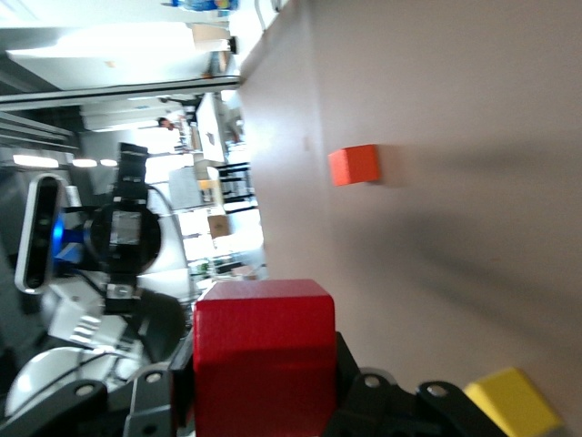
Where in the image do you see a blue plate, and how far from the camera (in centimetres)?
I can't tell, because I don't see any blue plate.
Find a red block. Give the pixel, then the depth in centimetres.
263,355, 12.4 cm
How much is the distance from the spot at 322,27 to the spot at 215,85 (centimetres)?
Straight line: 74.1 cm.
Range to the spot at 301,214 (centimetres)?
Close to 83.7 cm.
